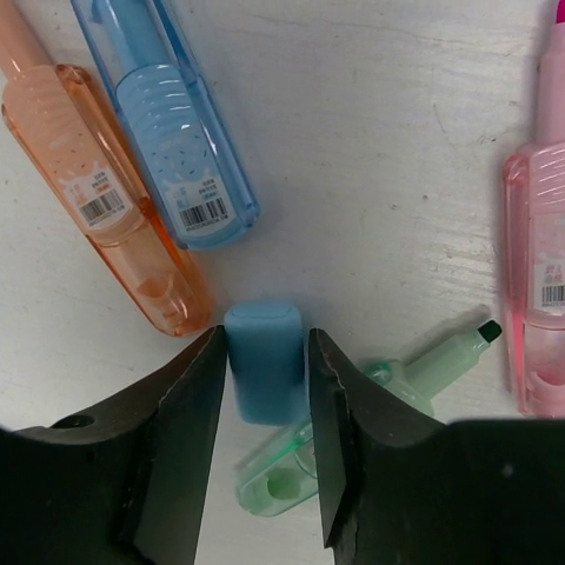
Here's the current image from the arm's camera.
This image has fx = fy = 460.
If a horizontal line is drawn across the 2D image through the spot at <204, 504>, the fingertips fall above it.
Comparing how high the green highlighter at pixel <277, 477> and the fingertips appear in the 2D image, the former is lower.
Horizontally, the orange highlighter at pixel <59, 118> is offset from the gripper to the left.
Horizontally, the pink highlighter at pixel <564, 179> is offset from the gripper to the right.
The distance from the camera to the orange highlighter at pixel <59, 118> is 12 centimeters.
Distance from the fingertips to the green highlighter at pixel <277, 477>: 6 centimeters.
